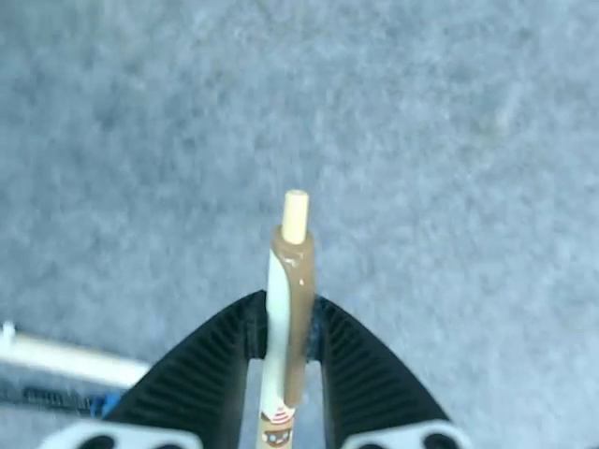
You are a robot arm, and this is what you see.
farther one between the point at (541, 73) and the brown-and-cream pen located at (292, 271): point at (541, 73)
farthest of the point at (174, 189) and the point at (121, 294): point at (121, 294)
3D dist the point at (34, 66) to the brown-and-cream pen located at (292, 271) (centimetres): 11
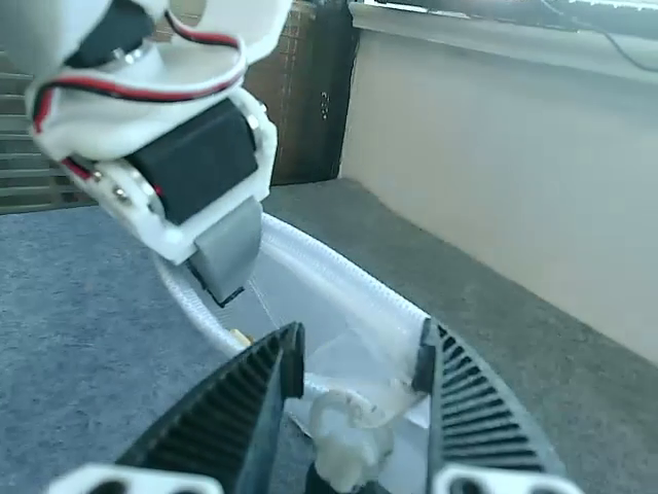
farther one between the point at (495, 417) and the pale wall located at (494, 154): pale wall located at (494, 154)
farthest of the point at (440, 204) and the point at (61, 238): point at (440, 204)
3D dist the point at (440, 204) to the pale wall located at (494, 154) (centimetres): 11
